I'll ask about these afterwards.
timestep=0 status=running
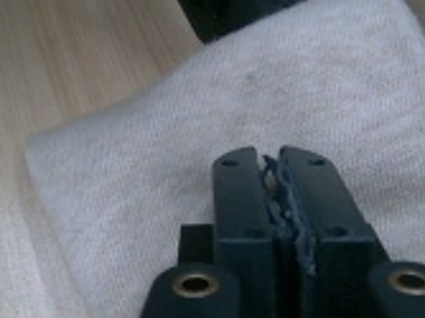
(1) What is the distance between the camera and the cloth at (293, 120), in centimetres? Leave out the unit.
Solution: 9.7
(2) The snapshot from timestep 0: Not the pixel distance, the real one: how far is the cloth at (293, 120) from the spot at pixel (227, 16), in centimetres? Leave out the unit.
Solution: 3.9
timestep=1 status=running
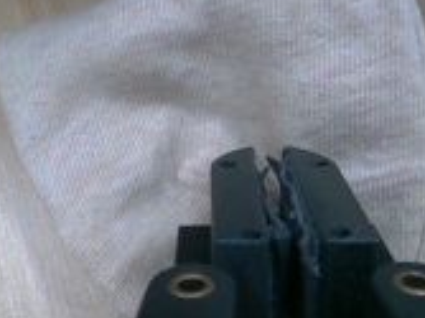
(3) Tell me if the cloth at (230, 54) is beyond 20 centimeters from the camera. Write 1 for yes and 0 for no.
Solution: 0
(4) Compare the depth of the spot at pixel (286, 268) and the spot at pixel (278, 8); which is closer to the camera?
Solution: spot at pixel (286, 268)
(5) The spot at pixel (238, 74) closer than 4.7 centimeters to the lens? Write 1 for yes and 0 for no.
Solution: 0
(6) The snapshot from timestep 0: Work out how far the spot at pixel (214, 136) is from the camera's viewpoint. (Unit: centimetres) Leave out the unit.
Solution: 10.1
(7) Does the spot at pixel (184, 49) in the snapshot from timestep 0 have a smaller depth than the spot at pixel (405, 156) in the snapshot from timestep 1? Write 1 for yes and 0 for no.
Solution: 0
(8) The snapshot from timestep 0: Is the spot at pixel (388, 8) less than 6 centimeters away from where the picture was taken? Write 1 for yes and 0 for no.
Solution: 0
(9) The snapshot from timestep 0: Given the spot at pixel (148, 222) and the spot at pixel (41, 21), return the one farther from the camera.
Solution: spot at pixel (41, 21)
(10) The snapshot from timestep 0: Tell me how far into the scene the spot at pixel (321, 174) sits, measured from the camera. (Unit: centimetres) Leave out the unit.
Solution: 8.0
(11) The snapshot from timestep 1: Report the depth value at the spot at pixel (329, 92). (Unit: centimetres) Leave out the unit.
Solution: 9.3
